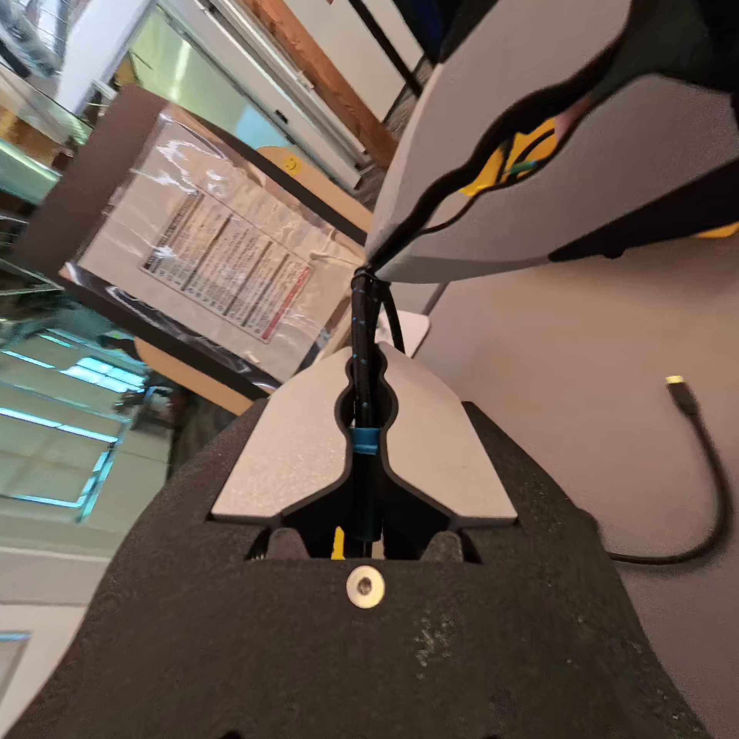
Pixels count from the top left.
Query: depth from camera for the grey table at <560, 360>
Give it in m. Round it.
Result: 0.33 m
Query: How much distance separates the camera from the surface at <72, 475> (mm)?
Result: 3649 mm
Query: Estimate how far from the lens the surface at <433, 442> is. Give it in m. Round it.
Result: 0.08 m
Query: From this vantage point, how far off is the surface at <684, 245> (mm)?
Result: 297 mm
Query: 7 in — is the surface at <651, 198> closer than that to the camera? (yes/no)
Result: yes
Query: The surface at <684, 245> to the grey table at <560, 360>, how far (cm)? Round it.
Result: 15 cm
